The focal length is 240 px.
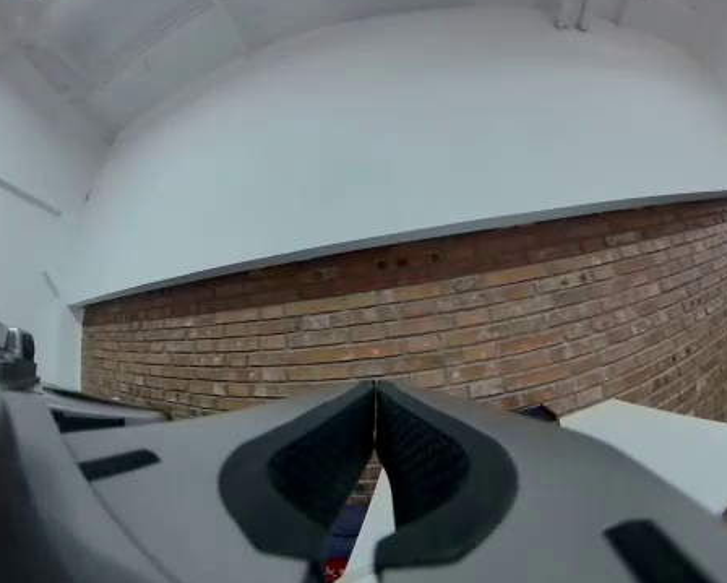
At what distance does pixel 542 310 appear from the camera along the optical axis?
2.392 feet

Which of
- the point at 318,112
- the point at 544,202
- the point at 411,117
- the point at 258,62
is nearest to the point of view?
the point at 544,202

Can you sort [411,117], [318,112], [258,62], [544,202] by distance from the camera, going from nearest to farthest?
[544,202] → [411,117] → [318,112] → [258,62]

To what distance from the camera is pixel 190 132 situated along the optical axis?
1.182 metres

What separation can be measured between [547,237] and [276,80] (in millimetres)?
1632

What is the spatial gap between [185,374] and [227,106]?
4.943 ft

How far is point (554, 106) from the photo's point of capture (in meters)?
0.702

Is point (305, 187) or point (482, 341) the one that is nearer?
point (482, 341)

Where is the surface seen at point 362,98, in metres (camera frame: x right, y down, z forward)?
(-0.012, -0.867, 0.909)

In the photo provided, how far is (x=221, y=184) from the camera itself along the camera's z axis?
985mm

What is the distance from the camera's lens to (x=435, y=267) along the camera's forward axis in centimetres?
84.3

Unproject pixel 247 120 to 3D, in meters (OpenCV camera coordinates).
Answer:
(-0.632, -0.887, 1.055)

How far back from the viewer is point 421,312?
0.824m

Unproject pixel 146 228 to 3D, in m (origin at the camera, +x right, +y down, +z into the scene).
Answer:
(-1.198, -0.314, 1.078)

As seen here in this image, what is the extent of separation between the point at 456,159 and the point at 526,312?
585 millimetres

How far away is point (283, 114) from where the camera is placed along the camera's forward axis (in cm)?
99.9

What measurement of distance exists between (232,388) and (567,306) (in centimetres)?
130.3

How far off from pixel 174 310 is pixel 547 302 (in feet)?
5.337

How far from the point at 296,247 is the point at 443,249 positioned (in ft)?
1.718

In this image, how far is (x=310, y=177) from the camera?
86.9 centimetres

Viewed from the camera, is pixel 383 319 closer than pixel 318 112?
Yes

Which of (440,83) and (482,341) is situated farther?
(440,83)

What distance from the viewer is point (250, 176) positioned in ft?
3.113
